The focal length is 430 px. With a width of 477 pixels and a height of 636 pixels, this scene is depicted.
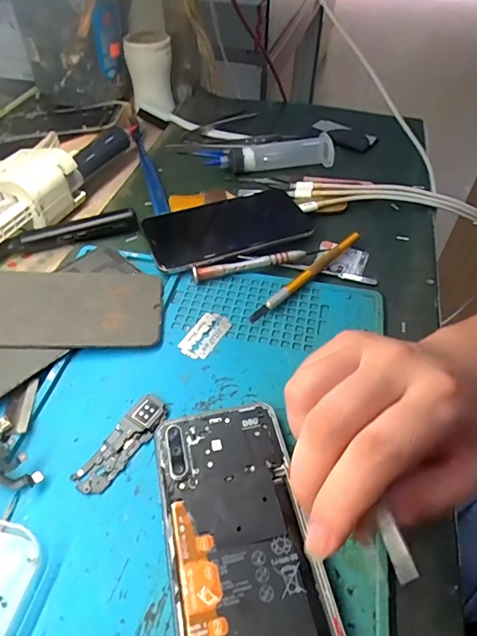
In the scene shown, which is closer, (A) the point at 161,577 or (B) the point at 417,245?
(A) the point at 161,577

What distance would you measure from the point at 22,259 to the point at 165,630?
29.5cm

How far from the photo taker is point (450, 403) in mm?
174

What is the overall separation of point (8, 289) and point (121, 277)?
79mm

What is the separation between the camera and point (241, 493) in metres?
0.226

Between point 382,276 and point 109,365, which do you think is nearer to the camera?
point 109,365

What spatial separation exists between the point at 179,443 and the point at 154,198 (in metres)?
0.248

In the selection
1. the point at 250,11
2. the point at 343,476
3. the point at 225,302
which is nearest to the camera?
the point at 343,476

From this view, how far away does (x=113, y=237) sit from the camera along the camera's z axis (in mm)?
379

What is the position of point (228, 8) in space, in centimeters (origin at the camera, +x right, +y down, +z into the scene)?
(-2.6, -82.2, 114.9)

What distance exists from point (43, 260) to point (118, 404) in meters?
0.161

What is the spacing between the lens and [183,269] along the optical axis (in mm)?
343

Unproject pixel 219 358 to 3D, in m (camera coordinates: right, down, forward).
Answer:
(-0.013, 0.027, 0.293)

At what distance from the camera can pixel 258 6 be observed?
995 millimetres

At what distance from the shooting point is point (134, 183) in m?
0.437

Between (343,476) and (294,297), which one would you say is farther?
(294,297)

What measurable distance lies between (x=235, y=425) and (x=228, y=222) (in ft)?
0.656

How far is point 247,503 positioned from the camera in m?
0.222

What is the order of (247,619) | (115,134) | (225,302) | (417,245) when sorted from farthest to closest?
1. (115,134)
2. (417,245)
3. (225,302)
4. (247,619)

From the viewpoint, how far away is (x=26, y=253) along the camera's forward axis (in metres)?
0.364

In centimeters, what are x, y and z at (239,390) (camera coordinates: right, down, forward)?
(0.1, 4.6, 27.7)

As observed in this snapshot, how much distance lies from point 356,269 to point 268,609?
24.9cm

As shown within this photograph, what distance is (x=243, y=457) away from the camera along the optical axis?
24.1 centimetres
